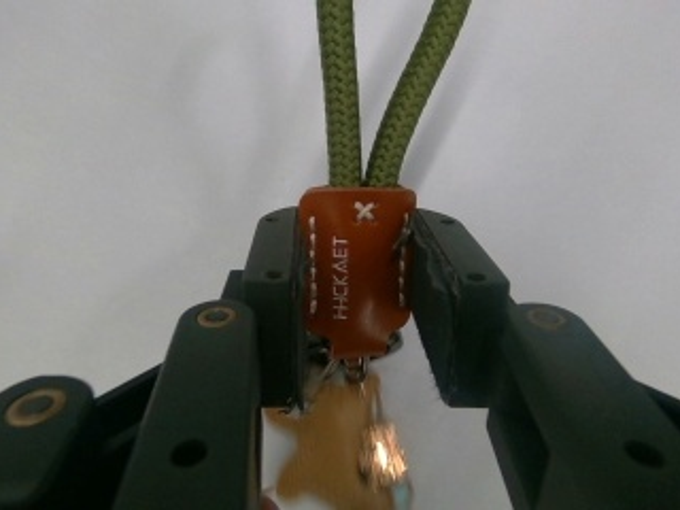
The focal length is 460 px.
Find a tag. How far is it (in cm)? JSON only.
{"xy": [353, 217], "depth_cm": 9.9}
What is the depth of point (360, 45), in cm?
14.2
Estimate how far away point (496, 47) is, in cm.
14.3
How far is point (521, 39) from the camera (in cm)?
14.4
